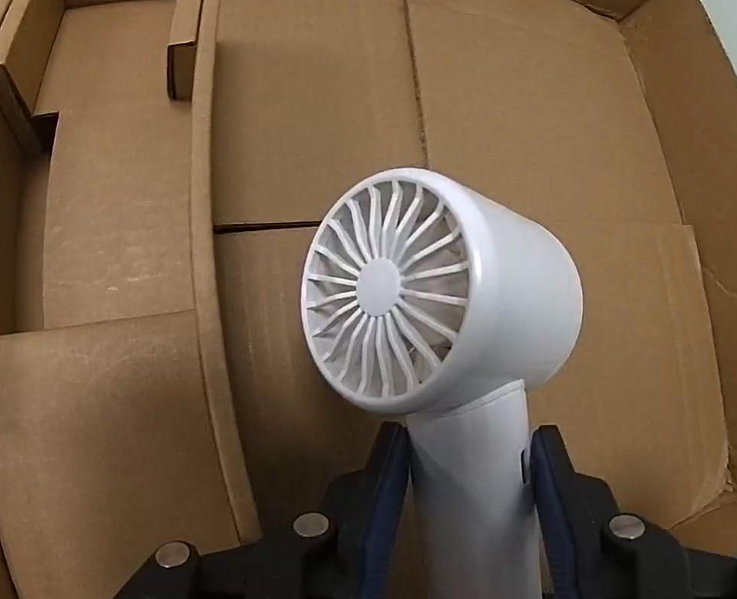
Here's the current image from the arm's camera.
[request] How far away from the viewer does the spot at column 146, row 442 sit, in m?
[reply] 0.120 m
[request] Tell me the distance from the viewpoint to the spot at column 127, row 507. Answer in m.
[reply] 0.113 m
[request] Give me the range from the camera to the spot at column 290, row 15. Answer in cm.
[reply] 16.8 cm
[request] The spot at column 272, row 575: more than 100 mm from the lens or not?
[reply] No
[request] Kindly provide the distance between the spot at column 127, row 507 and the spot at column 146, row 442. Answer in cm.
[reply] 2.1 cm
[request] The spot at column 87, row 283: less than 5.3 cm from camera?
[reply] No
